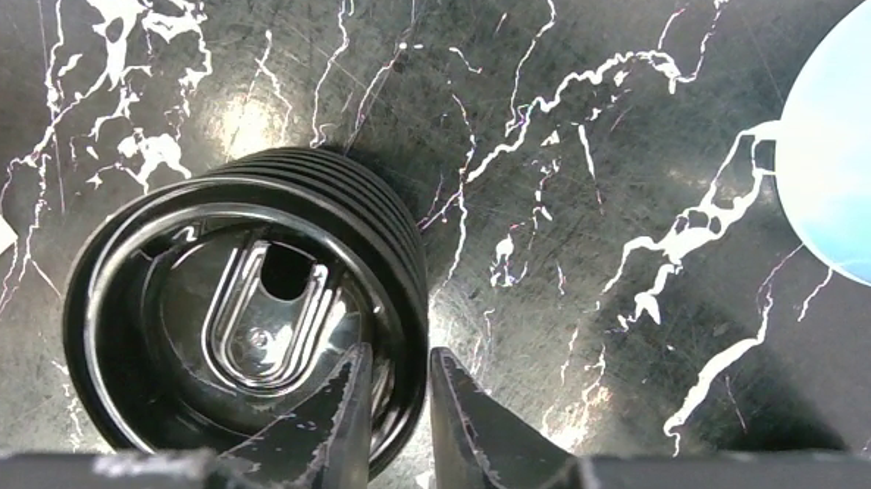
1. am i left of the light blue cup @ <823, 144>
Yes
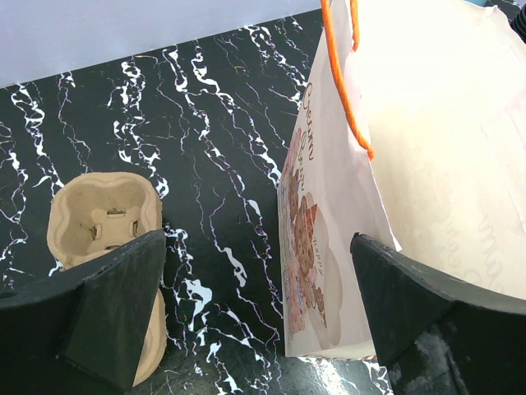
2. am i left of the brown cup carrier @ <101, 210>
No
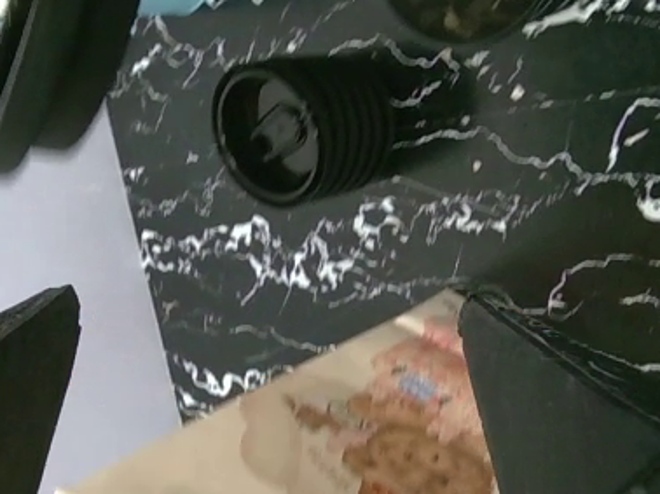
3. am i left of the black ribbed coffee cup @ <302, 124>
Yes
